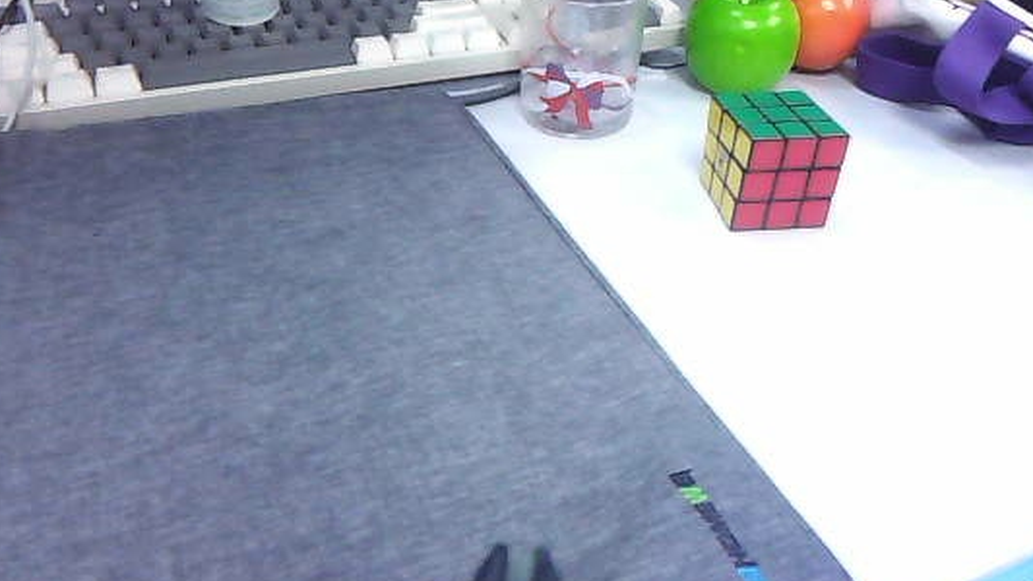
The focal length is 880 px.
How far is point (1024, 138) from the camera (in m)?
0.58
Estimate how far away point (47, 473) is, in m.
0.28
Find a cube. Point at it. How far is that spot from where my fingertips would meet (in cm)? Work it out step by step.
Where the fingertips would meet: pixel (519, 560), depth ≈ 9.5 cm
Cube: pixel (776, 152), depth ≈ 45.2 cm
Forward = object depth - fingertip depth = 45.2 - 9.5 = 35.7 cm
Right of the fingertips ≈ 9.7 cm
Down from the fingertips ≈ -6.7 cm
Straight-line distance = √(forward² + right² + down²) = √(35.7² + 9.7² + (-6.7)²) = 37.6 cm
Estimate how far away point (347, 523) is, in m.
0.27
